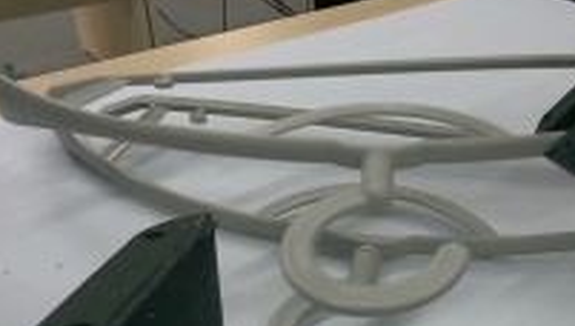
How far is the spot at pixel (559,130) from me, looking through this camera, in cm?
Somewhere near 25.6 centimetres.

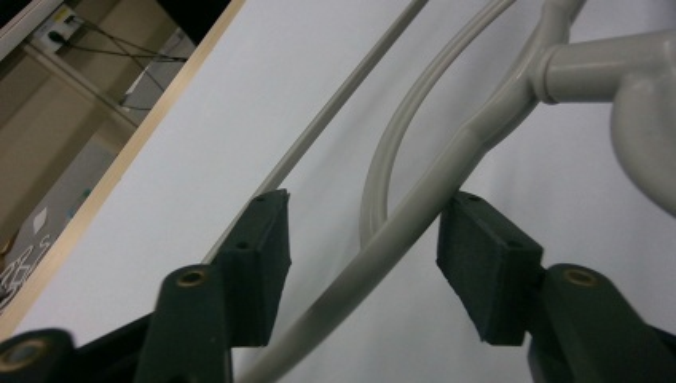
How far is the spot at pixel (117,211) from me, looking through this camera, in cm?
Somewhere near 33.6 centimetres.

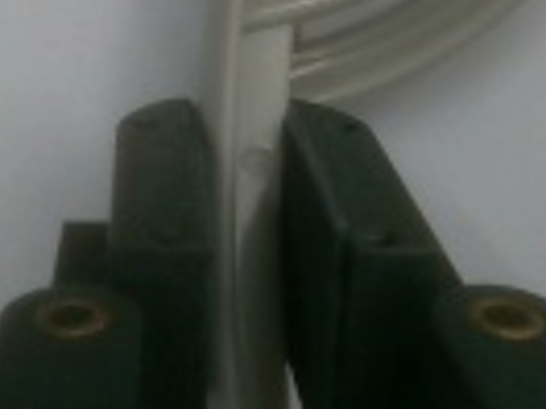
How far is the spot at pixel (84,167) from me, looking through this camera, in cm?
Somewhere near 11.9 centimetres.

